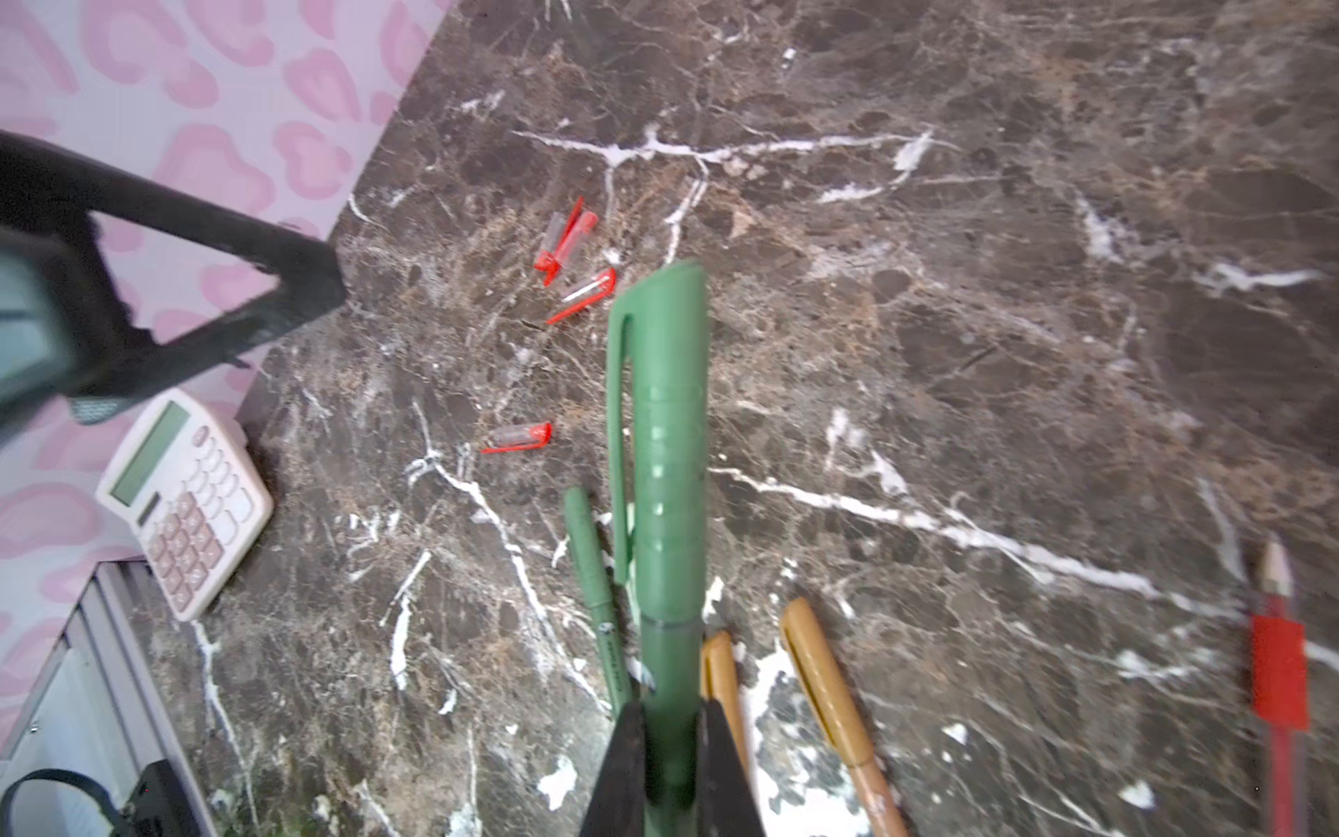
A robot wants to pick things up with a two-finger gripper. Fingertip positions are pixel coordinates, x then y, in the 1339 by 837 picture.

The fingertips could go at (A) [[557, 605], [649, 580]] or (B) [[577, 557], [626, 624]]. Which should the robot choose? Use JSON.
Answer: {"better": "A", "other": "too_narrow"}

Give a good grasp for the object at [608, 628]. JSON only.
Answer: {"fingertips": [[572, 592], [628, 571]]}

